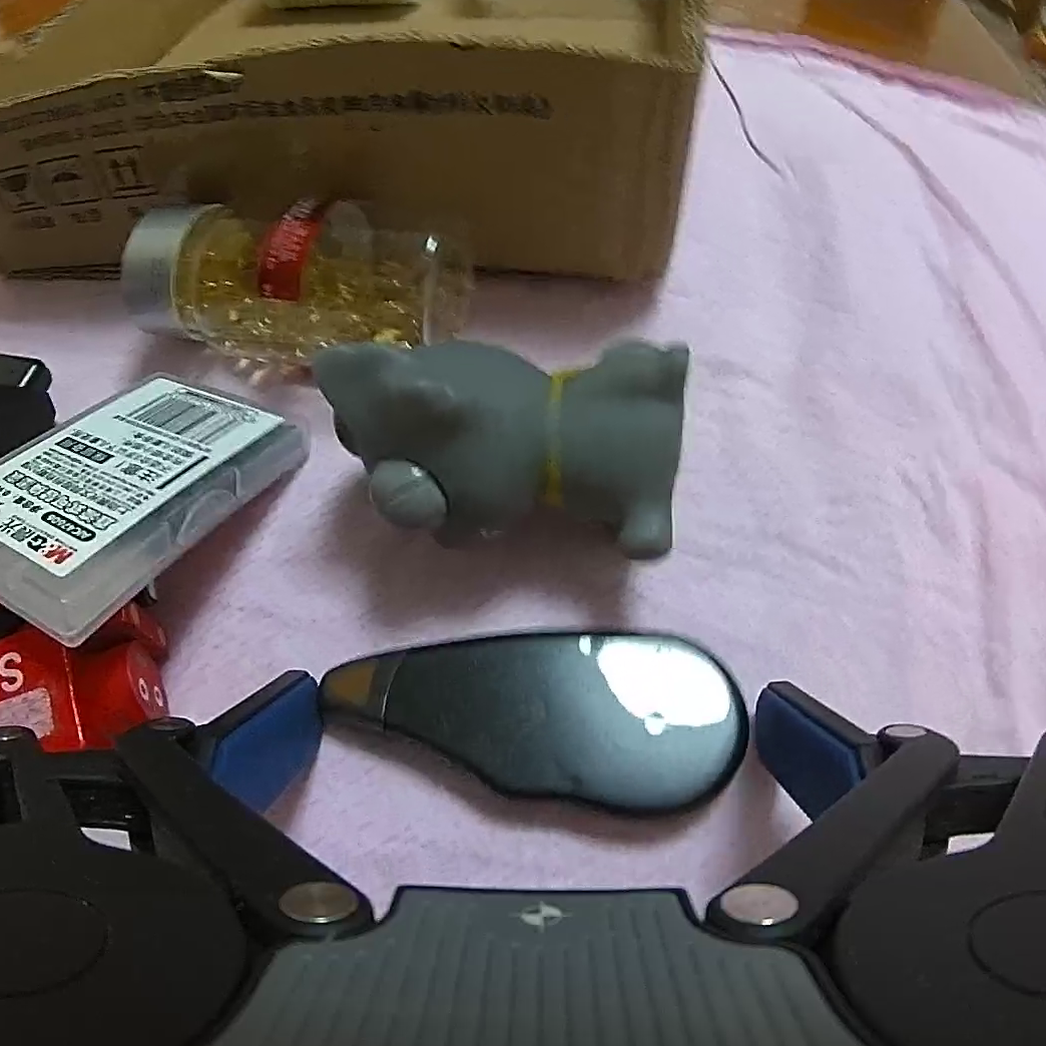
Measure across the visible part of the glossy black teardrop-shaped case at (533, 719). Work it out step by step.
True span ≈ 3.4 cm
Endpoints: (530, 798), (538, 631)
Span in pixels = √((538 − 530)² + (798 − 631)²) = 167 px
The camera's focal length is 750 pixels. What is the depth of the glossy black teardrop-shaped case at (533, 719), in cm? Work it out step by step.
Depth = focal length × true span ÷ span in pixels = 750 × 3.4 ÷ 167 = 15.3 cm
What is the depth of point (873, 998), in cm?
4.2
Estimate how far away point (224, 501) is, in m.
0.153
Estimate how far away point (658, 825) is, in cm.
14.2
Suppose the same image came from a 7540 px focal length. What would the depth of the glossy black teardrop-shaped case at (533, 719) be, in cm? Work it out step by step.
Depth = focal length × true span ÷ span in pixels = 7540 × 3.4 ÷ 167 = 153.5 cm
